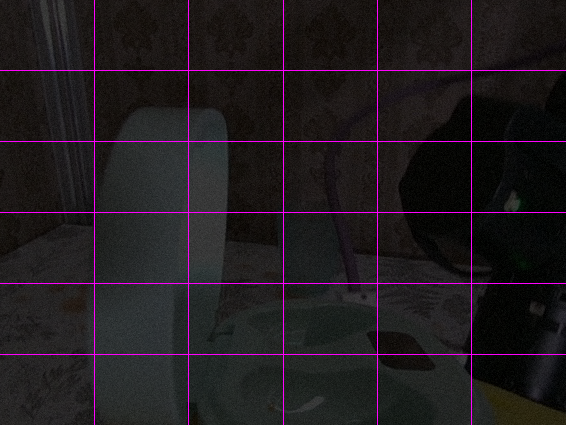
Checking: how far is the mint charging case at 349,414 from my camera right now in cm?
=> 7.3 centimetres
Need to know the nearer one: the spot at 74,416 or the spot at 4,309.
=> the spot at 74,416
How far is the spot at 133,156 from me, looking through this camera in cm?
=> 6.9 centimetres
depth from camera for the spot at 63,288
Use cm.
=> 61.9 centimetres
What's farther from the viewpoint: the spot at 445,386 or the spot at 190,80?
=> the spot at 190,80
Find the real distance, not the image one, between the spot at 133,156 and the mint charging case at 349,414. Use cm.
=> 4.7 centimetres
